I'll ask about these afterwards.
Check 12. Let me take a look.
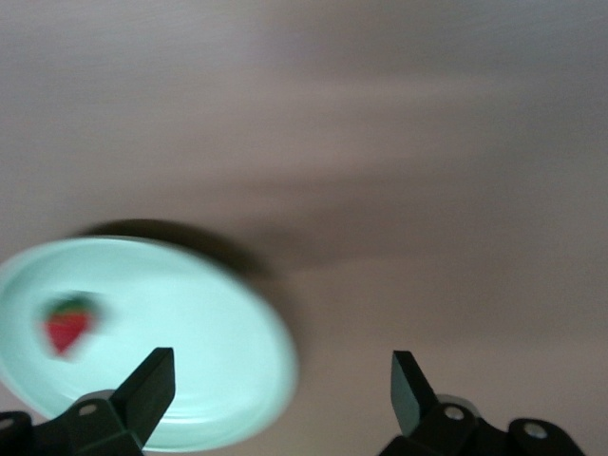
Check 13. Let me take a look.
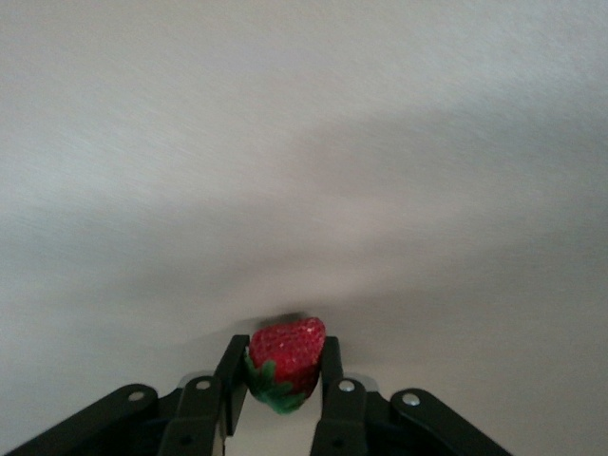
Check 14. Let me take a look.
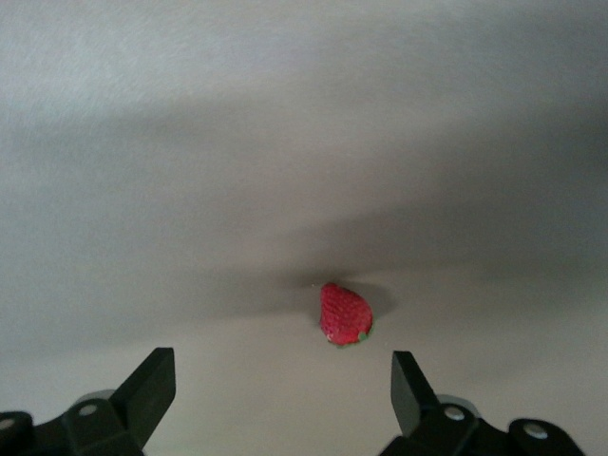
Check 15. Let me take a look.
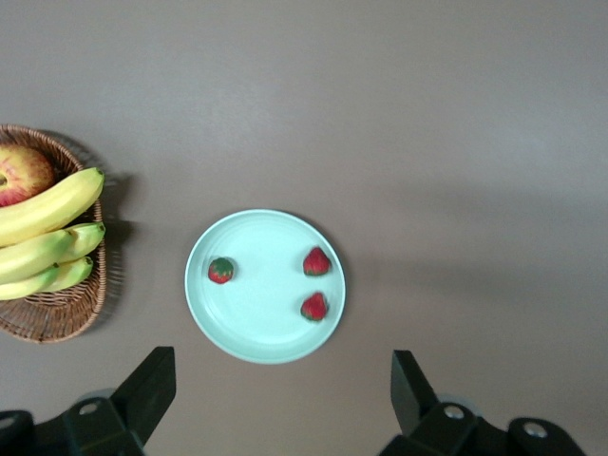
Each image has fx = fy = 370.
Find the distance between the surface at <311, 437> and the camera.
Relative to the camera, the surface at <311, 437> sits at a depth of 51.6 cm.
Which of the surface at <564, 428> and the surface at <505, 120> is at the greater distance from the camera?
Between the surface at <564, 428> and the surface at <505, 120>, the object deeper in the scene is the surface at <564, 428>.
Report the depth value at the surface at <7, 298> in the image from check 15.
The surface at <7, 298> in the image from check 15 has a depth from the camera of 41.9 cm.
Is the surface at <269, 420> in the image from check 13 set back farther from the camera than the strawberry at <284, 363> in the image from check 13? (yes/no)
yes
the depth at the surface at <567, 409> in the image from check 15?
The scene depth at the surface at <567, 409> in the image from check 15 is 47.5 cm.
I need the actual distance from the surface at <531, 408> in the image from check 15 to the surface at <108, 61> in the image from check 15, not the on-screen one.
The straight-line distance between the surface at <531, 408> in the image from check 15 and the surface at <108, 61> in the image from check 15 is 68.4 cm.
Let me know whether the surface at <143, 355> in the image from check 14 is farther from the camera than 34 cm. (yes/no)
no
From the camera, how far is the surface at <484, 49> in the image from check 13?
The camera is separated from the surface at <484, 49> in the image from check 13 by 13.4 cm.
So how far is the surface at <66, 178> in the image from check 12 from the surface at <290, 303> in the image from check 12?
A string stretched from the surface at <66, 178> in the image from check 12 to the surface at <290, 303> in the image from check 12 would measure 15.3 cm.
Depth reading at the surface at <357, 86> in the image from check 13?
The surface at <357, 86> in the image from check 13 appears at a camera distance of 13.8 cm.
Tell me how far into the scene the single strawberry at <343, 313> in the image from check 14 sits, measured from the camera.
Seen from the camera, the single strawberry at <343, 313> in the image from check 14 lies at a depth of 20.7 cm.
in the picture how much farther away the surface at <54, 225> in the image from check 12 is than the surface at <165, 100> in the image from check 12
With the surface at <165, 100> in the image from check 12 set to zero depth, the surface at <54, 225> in the image from check 12 sits at 3.5 cm.
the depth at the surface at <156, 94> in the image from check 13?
The surface at <156, 94> in the image from check 13 sits 14.1 cm from the camera.
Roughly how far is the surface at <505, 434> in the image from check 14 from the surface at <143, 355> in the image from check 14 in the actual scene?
Going straight from the surface at <505, 434> in the image from check 14 to the surface at <143, 355> in the image from check 14 covers 21.4 cm.
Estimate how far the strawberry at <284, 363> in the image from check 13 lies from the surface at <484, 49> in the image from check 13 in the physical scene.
The distance separating the surface at <484, 49> in the image from check 13 and the strawberry at <284, 363> in the image from check 13 is roughly 13.5 cm.
